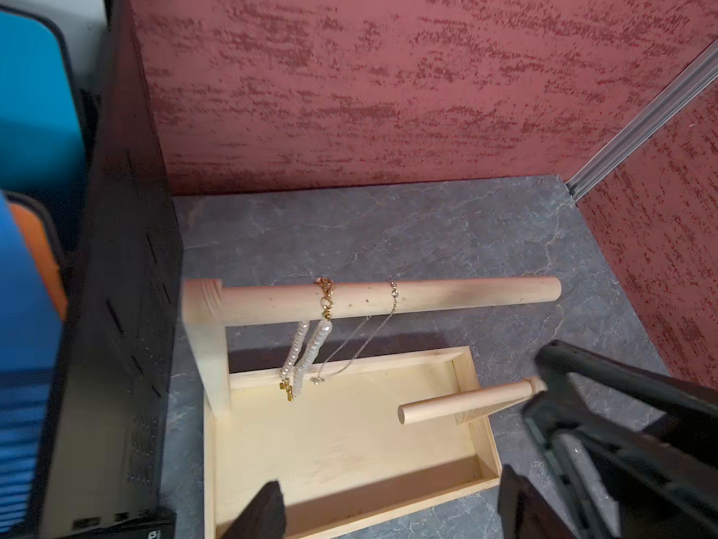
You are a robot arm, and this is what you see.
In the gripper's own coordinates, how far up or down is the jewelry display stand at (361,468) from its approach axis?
The up/down move of the end effector in its own frame that lines it up with the jewelry display stand at (361,468) is 252 mm down.

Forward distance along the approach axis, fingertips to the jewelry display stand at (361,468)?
Along the gripper's pointing direction, the jewelry display stand at (361,468) lies ahead of the fingertips by 208 mm.

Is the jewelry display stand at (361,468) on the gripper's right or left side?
Measured against the claw, the jewelry display stand at (361,468) lies left.

